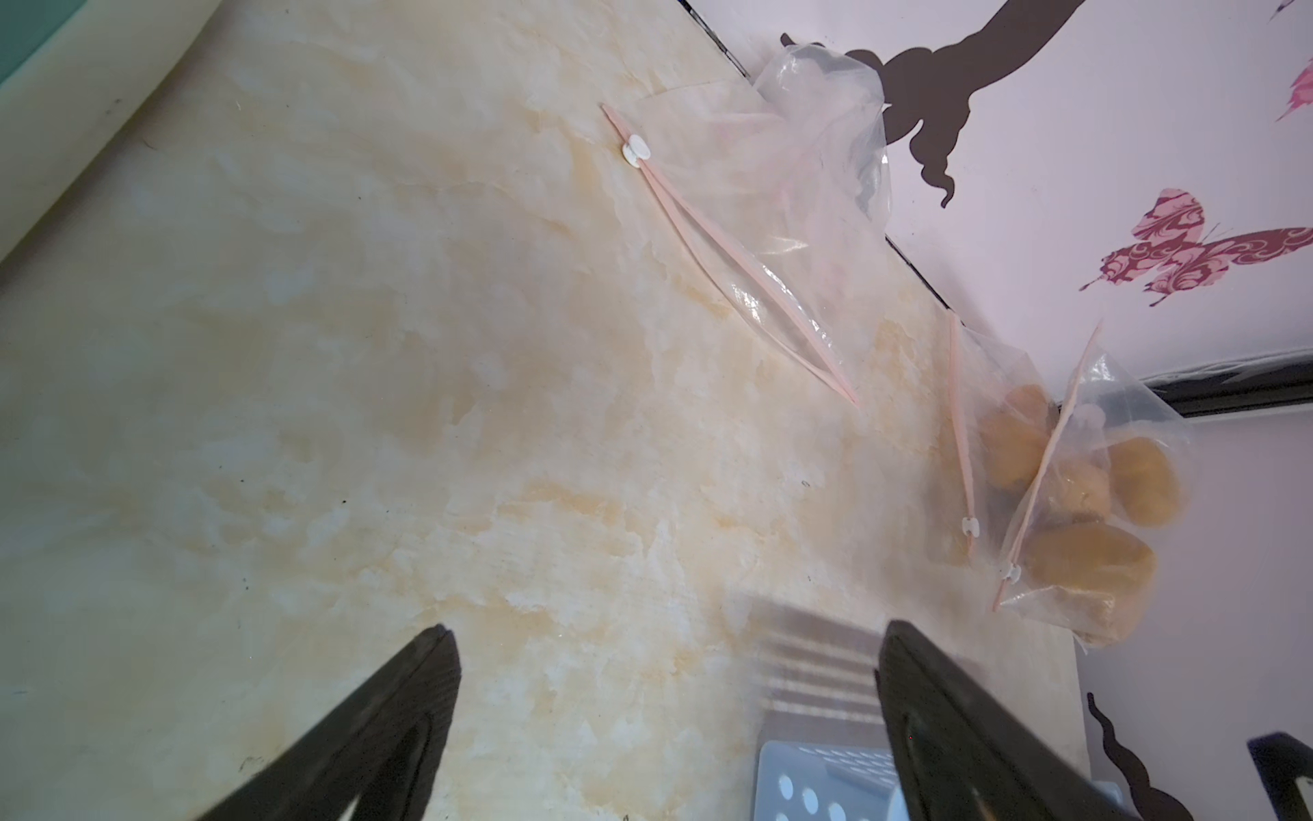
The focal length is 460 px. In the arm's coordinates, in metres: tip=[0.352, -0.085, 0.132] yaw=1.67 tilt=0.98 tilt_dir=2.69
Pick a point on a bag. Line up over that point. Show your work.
Bag: at (763, 163)
Where the gripper would land: (483, 607)
Error right in the image: about 0.188 m
Error up in the image: about 0.304 m
Image right, in the arm's axes = (cos(yaw), sin(yaw)) = (cos(1.67), sin(1.67)) = (-0.099, 0.995)
Image up, in the arm's axes = (-sin(yaw), cos(yaw)) = (-0.995, -0.099)
Move = error right * image right + error up * image up = 0.188 * (-0.099, 0.995) + 0.304 * (-0.995, -0.099) = (-0.321, 0.157) m
Goal = tip + move = (0.352, -0.085) + (-0.321, 0.157) = (0.031, 0.072) m
Distance to move = sqrt((-0.321)^2 + 0.157^2) = 0.357 m
Lined up already (within 0.02 m)? 0.357 >= 0.02, so no
